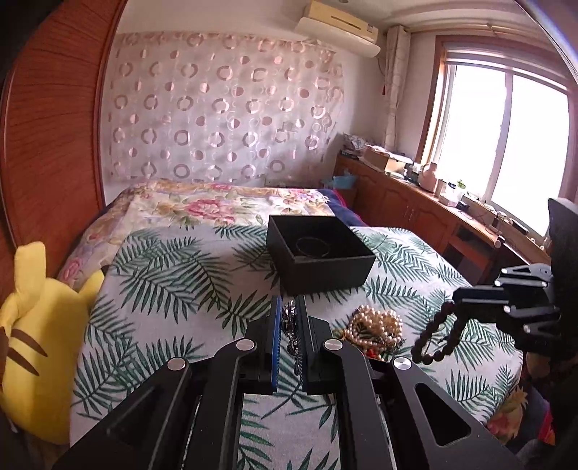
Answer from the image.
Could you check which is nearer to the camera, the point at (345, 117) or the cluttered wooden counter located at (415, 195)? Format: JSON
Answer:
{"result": "cluttered wooden counter located at (415, 195)"}
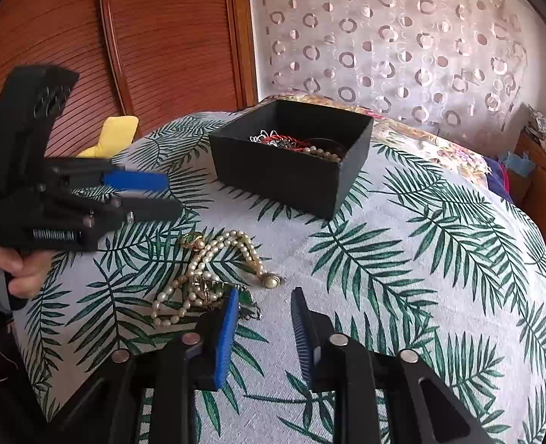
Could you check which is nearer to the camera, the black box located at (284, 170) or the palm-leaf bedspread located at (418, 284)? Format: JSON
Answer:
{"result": "palm-leaf bedspread"}
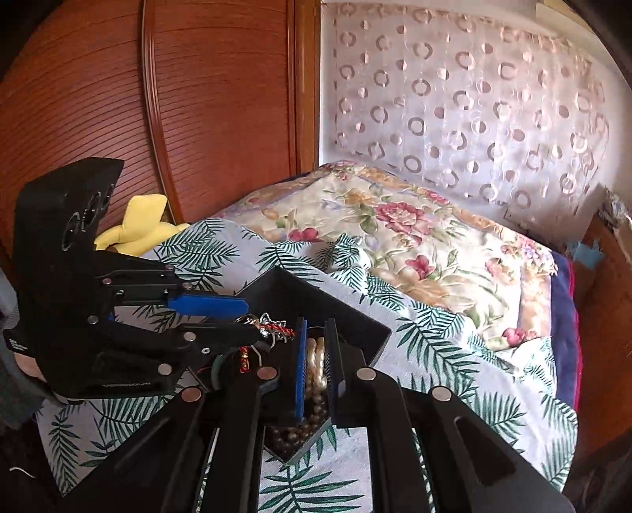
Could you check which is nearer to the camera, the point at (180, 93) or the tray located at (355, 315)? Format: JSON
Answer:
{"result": "tray located at (355, 315)"}
